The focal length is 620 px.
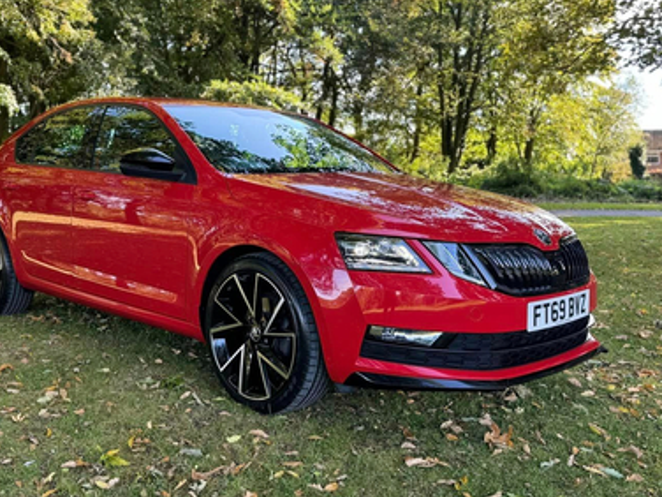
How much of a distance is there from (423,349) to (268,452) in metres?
0.84

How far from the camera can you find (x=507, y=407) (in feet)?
11.6

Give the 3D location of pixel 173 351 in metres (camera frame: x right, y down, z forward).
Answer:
(-1.04, 0.67, 4.04)

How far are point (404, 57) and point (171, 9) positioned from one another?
890 centimetres

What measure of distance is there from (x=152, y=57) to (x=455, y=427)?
17.1 m

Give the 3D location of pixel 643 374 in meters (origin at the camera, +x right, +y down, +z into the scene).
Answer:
(1.98, 0.79, 4.27)

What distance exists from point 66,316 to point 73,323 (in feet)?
0.72

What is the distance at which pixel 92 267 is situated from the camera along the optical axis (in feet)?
12.7

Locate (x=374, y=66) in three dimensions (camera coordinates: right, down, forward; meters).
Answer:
(1.63, -7.02, 23.57)

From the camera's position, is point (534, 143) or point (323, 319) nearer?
point (323, 319)

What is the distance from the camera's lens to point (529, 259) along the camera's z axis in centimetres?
300

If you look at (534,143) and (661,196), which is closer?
(661,196)

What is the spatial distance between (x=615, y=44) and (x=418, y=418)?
28.5ft

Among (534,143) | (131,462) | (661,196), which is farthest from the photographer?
(534,143)

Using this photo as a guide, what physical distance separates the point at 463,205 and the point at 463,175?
851 inches

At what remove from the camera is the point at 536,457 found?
3057 mm

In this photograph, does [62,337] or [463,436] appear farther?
[62,337]

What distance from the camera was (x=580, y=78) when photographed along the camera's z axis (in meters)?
10.8

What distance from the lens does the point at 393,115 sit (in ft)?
83.7

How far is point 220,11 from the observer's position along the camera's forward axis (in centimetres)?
1969

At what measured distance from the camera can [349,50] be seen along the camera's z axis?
2355cm

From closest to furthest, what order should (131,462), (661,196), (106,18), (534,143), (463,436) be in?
(131,462), (463,436), (106,18), (661,196), (534,143)

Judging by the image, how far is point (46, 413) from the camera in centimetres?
310
